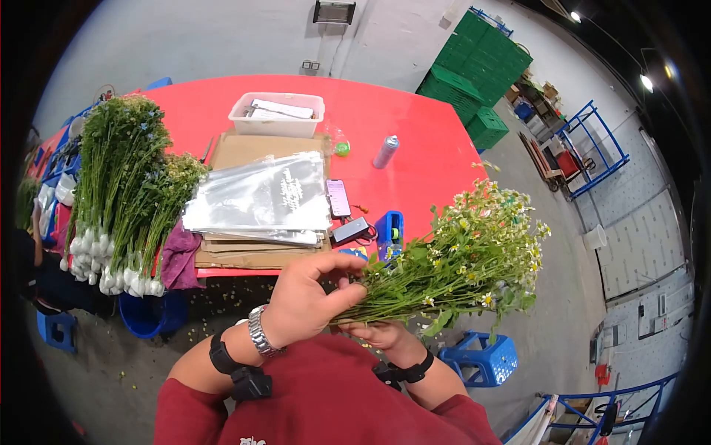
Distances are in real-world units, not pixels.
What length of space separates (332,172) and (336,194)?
0.606ft

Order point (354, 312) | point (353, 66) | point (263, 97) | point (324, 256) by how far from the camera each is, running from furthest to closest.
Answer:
point (353, 66), point (263, 97), point (354, 312), point (324, 256)

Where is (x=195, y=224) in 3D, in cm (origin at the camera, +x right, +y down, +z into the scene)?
(-55.3, -2.6, 60.8)

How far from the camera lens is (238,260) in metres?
0.671

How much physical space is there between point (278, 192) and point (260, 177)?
85mm

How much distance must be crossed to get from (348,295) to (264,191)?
59.9 centimetres

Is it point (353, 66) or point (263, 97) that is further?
point (353, 66)

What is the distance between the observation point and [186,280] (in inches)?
23.62

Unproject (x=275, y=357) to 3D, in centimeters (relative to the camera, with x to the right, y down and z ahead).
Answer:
(-14.4, 20.6, 31.7)

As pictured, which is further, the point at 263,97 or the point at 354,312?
the point at 263,97

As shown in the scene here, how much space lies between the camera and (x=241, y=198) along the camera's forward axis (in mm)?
655

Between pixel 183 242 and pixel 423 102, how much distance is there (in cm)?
171.2

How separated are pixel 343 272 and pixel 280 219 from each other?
48.9 cm

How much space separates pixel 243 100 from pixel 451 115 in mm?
1432

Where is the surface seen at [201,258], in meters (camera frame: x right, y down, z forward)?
(-0.544, 0.086, 0.625)

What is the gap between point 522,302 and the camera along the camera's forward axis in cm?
19.8

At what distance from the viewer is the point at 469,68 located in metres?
2.126

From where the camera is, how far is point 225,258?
65.3cm

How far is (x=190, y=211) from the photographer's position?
60.7 cm

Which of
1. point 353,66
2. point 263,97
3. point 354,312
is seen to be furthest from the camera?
point 353,66

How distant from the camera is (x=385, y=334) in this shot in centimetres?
30.6

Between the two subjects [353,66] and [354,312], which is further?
[353,66]

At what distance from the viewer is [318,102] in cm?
97.3
